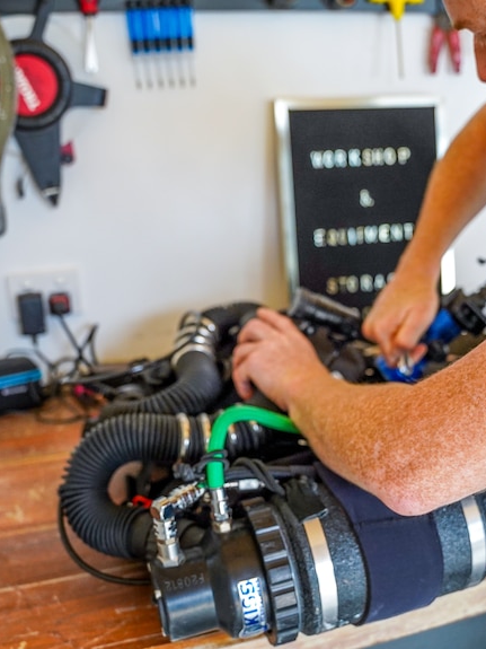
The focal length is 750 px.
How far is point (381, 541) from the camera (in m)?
0.675
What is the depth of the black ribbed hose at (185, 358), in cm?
101.2
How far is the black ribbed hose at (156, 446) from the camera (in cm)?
75.9
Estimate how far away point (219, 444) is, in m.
0.782
